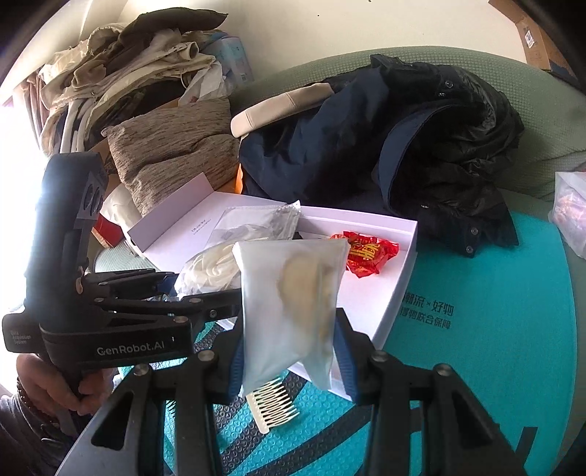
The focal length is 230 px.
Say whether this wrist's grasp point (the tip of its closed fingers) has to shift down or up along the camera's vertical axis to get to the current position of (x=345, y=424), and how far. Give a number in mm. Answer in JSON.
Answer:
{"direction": "down", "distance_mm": 131}

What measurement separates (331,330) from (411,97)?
0.332 m

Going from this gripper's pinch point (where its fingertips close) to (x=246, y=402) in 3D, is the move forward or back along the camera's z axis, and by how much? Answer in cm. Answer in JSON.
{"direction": "forward", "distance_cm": 8.2}

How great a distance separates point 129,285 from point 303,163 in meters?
0.271

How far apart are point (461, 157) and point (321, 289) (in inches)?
12.15

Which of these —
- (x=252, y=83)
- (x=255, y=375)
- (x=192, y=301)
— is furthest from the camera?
(x=252, y=83)

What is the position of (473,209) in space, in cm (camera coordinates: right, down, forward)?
(27.8, -6.6, 25.5)

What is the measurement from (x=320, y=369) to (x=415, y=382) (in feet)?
0.178

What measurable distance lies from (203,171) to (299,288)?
1.571ft

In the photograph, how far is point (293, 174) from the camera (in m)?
0.324

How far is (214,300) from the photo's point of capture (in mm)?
130

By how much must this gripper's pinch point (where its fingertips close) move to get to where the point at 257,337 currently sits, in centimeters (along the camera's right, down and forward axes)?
(-1.6, 0.2, -3.3)

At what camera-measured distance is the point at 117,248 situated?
0.738 meters

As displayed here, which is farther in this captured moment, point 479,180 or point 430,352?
point 479,180

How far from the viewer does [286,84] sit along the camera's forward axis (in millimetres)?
503

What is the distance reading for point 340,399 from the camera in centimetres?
19.0

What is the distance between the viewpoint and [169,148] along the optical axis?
44.3cm

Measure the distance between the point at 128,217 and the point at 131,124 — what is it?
25.3 cm

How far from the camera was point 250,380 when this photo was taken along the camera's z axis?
91 millimetres

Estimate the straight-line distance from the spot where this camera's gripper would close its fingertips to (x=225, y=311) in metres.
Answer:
0.043

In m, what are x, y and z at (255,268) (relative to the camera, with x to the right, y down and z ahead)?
(-0.017, 0.008, 0.107)

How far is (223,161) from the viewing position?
519mm

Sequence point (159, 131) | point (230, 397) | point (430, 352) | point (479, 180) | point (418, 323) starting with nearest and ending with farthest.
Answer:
1. point (230, 397)
2. point (430, 352)
3. point (418, 323)
4. point (479, 180)
5. point (159, 131)

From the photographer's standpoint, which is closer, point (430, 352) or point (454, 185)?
point (430, 352)

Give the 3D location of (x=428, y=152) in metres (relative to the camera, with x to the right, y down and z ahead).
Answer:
(0.204, -0.150, 0.266)

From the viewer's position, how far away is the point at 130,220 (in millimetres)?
499

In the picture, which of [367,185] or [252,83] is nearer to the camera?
[367,185]
